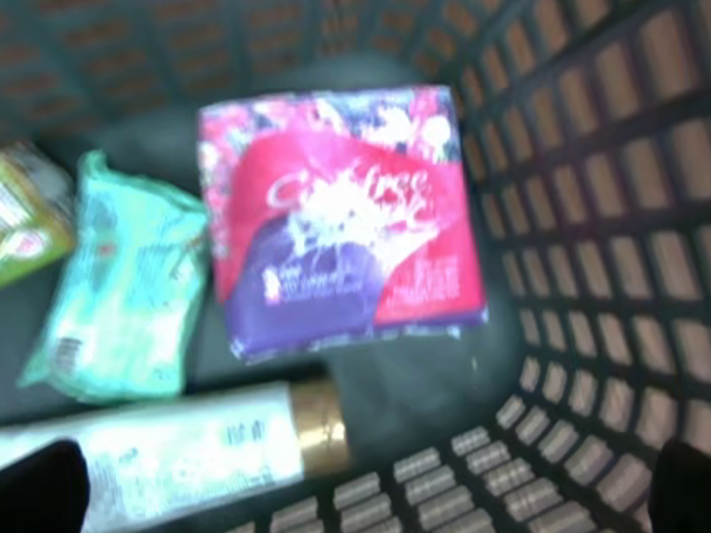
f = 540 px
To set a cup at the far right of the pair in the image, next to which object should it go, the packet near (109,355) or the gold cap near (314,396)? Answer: the gold cap
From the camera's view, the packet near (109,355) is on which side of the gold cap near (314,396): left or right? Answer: left
